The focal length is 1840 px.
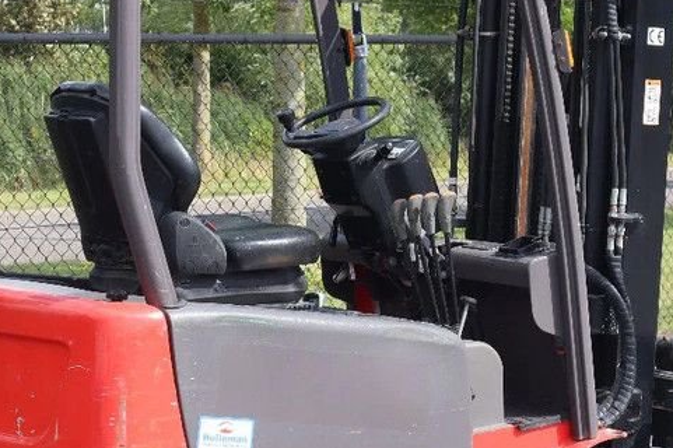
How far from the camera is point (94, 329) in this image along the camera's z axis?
517 cm

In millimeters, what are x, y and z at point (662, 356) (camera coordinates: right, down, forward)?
(1229, 498, 6925)

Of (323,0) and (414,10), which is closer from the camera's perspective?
(323,0)

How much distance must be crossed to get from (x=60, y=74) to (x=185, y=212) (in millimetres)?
10952

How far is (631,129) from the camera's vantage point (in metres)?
6.56

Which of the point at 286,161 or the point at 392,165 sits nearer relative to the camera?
the point at 392,165

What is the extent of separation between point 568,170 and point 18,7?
33439 millimetres

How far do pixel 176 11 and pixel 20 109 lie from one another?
6.71 metres

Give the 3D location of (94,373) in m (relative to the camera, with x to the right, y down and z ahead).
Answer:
(-0.68, 0.42, 5.15)

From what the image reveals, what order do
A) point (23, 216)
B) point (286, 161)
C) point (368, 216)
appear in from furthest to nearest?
1. point (23, 216)
2. point (286, 161)
3. point (368, 216)

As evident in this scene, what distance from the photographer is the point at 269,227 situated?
19.3 ft

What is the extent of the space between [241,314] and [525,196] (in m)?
1.72

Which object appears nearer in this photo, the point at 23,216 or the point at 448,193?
the point at 448,193

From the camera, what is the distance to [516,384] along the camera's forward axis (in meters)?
6.37

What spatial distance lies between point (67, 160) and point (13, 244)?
10134mm

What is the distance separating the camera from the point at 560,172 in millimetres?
5876

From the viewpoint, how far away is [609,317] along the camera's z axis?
21.6ft

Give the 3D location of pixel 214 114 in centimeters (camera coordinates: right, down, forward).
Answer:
(-93, -84, 1414)

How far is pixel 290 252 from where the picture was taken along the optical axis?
579cm

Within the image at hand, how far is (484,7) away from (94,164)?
2.05m

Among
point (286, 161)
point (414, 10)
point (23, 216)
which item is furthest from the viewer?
point (414, 10)

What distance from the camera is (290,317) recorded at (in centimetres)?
547

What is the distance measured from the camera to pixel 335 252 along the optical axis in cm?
661
